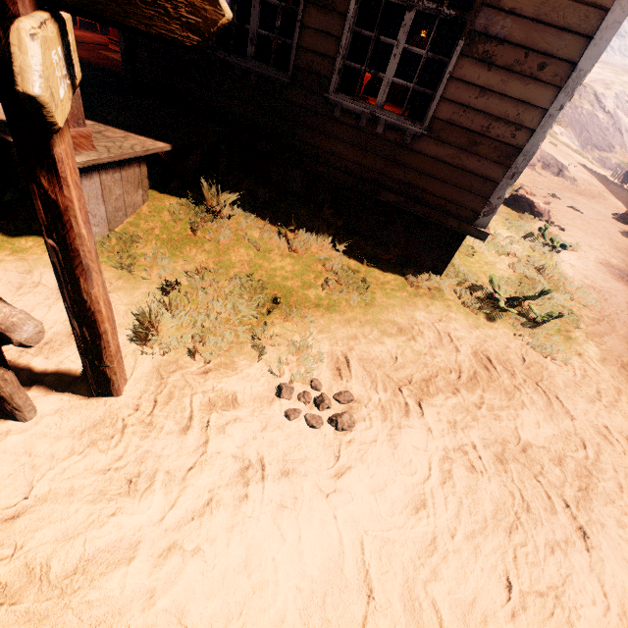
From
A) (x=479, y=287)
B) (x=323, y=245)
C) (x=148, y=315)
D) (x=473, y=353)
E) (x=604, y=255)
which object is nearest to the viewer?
(x=148, y=315)

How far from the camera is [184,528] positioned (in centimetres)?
193

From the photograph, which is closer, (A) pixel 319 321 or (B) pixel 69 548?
(B) pixel 69 548

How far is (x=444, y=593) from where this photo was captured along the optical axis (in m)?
2.03

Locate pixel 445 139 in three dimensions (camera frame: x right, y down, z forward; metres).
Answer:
(1.73, -2.28, 4.12)

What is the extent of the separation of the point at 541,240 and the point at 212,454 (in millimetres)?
9536

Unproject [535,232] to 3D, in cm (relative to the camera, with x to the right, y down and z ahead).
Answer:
(624, -231, 886)

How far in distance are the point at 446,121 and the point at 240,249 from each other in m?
3.10

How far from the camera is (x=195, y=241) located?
12.9ft

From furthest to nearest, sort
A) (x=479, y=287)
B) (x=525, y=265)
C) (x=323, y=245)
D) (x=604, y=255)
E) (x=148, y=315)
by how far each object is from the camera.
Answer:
(x=604, y=255), (x=525, y=265), (x=479, y=287), (x=323, y=245), (x=148, y=315)

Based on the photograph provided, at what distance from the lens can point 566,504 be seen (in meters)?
2.72

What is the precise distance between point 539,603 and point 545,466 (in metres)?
1.20

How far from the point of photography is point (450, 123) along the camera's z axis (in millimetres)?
4004

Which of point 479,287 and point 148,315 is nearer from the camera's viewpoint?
point 148,315

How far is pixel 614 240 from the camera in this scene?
10.8 meters

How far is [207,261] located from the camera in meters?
3.83

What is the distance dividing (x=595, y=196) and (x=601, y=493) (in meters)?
19.8

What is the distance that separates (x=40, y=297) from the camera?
9.58 feet

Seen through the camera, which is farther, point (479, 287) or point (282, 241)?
point (479, 287)

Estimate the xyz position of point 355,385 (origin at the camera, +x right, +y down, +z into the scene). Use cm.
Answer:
(41, 70, 311)

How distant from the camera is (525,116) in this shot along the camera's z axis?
371 centimetres

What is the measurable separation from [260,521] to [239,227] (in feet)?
11.0

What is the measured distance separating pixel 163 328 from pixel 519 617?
3388 mm
